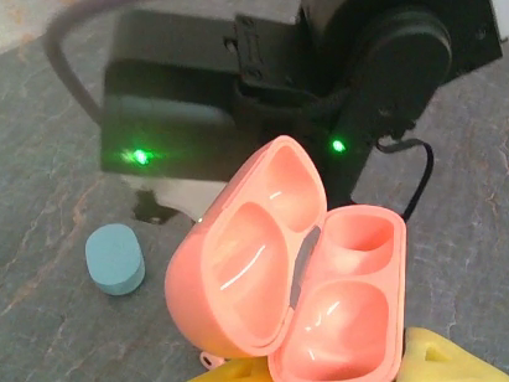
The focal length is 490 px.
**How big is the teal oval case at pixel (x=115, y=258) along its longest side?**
about 62mm

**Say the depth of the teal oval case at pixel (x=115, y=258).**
about 387mm

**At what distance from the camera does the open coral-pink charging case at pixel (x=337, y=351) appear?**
about 81mm

